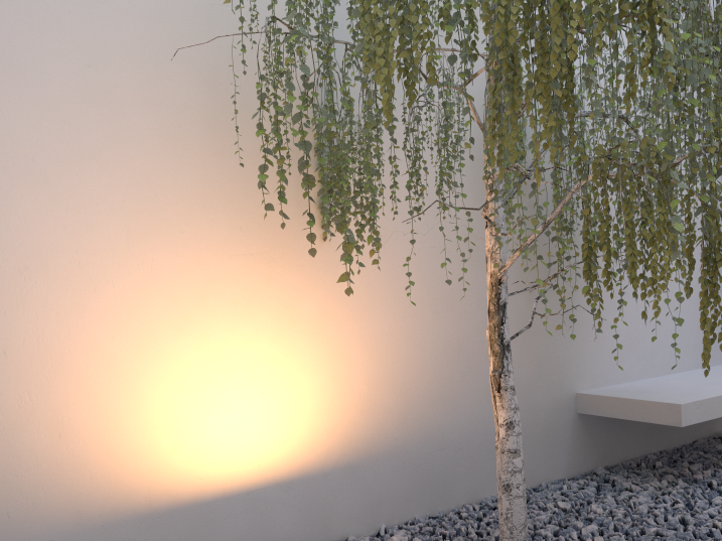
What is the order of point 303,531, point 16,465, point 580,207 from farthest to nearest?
point 580,207
point 303,531
point 16,465

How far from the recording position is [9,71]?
2984mm

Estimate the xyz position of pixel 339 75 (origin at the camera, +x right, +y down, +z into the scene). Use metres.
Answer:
(-0.08, -0.76, 3.50)

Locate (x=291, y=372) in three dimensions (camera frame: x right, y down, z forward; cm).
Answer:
(-25, 39, 336)

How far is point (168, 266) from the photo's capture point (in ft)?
10.4

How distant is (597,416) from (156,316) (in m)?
2.16

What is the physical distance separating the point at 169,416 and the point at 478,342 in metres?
1.33

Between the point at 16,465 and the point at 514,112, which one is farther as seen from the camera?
the point at 16,465

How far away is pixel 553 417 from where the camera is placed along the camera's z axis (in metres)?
3.96

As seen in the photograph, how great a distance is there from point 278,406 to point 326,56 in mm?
1278

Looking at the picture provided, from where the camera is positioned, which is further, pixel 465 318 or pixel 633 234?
pixel 465 318

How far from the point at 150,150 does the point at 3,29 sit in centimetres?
52

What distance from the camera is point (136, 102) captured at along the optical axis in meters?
3.15

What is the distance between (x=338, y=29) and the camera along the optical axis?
11.5 ft

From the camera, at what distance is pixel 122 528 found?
3.06 meters

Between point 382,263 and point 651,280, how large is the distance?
144 cm

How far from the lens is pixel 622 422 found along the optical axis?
4178 millimetres

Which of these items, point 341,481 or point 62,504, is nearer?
point 62,504

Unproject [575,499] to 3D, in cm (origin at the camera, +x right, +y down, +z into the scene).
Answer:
(94, 101, 359)

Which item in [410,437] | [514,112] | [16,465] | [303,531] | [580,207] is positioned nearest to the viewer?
[514,112]

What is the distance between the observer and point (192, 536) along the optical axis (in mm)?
3167

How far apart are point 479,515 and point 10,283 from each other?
6.38 ft

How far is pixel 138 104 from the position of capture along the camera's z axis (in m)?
3.15
